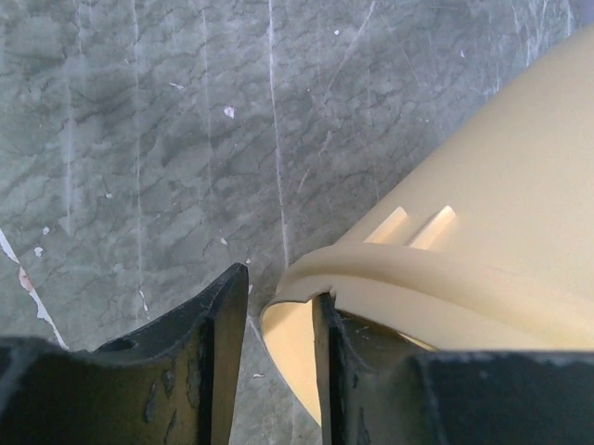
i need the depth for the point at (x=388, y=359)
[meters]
The camera is 0.067 m from the point at (x=388, y=359).
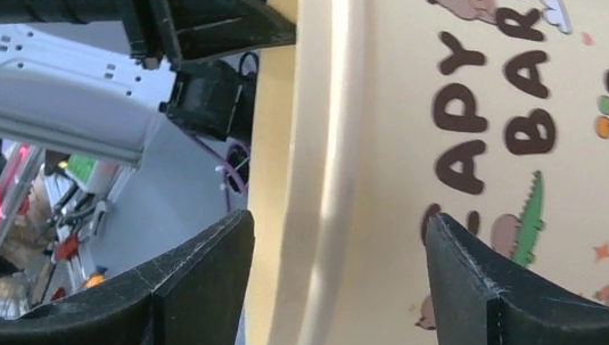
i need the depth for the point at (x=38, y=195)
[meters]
The camera is 1.287 m from the point at (x=38, y=195).
